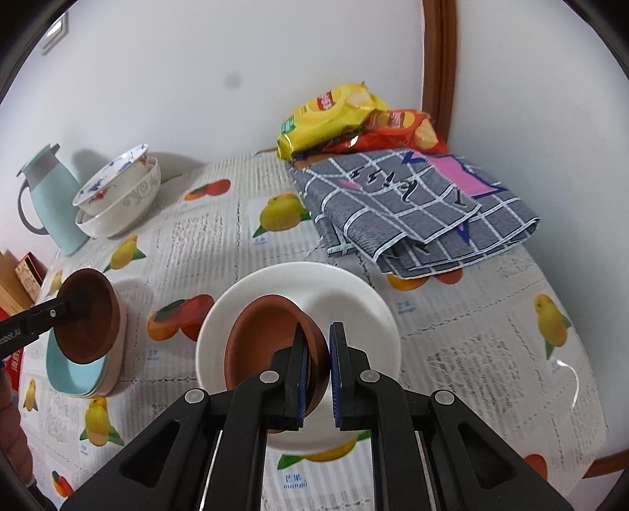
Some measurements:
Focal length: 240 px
<question>Work out how much farther the point at (256, 117) lies from the camera than the point at (180, 375) does. [centimeters]</question>
<answer>23.0cm</answer>
<question>Work out how much farther the point at (316, 64) lies from the camera than the point at (366, 88) does. [centimeters]</question>
<answer>4.7cm</answer>
<question>Work out how much farther the point at (289, 226) lies from the camera than the point at (296, 459) does. [centimeters]</question>
<answer>15.1cm</answer>
<question>So how far away from us is the point at (307, 199) in this picture? [centimeters]</question>
<answer>27.1cm</answer>
<question>Between the point at (289, 226) and the point at (307, 199), what's the distance? [centimeters]</question>
<answer>3.9cm</answer>
